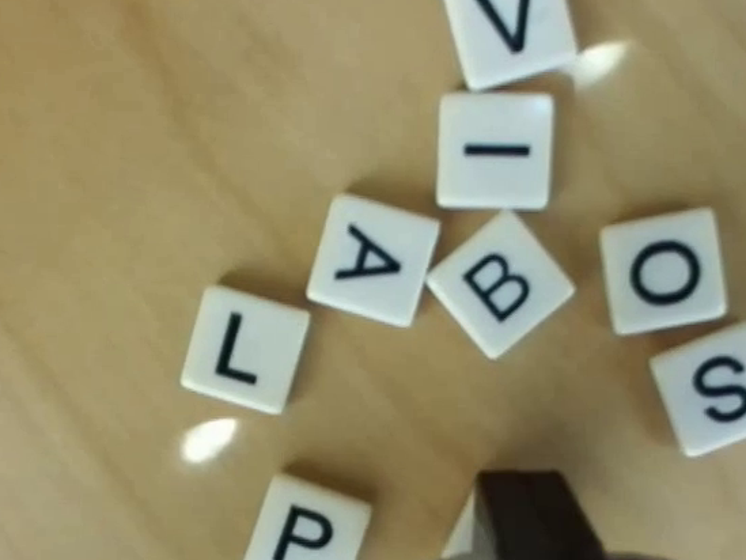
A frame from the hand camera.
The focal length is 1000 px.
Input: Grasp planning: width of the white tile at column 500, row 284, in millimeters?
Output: 19 mm
